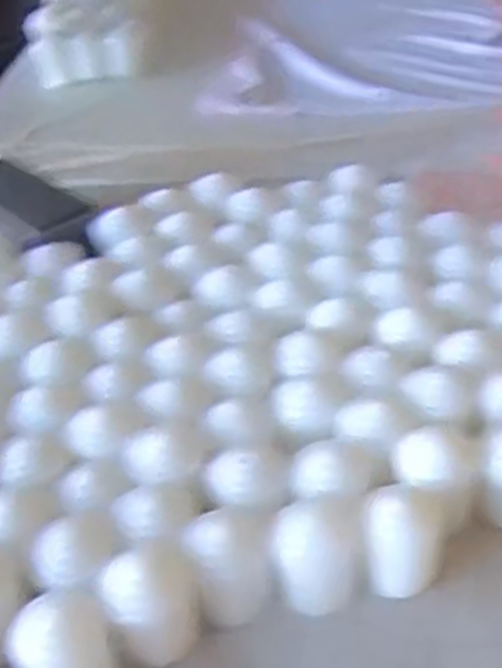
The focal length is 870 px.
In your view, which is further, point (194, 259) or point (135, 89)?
point (135, 89)

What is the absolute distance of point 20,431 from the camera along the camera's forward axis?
442mm

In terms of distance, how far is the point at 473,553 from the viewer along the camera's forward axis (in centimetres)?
39.4

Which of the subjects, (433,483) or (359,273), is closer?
(433,483)

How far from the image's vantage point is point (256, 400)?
1.455 ft

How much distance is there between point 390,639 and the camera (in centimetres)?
36.4

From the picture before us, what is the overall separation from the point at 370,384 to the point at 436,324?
6.2 centimetres

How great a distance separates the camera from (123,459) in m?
0.42

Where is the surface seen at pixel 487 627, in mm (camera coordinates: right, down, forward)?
(102, 127, 362)

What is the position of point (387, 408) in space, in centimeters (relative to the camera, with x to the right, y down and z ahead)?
(6.7, 3.7, 42.5)

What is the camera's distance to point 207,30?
1141mm

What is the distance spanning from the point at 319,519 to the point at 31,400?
173 millimetres

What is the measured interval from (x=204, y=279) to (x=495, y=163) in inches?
9.97

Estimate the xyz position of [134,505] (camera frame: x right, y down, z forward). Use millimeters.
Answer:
(-53, 78, 396)

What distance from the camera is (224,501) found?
395 millimetres

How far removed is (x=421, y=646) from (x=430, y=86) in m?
0.64

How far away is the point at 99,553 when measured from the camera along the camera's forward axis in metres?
0.37

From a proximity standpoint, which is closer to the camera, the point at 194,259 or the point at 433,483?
the point at 433,483

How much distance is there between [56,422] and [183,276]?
0.14m

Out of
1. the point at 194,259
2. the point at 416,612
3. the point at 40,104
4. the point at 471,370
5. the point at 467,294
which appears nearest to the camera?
the point at 416,612

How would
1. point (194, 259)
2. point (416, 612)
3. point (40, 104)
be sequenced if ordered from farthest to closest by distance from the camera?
point (40, 104)
point (194, 259)
point (416, 612)

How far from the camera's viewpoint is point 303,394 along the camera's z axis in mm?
442
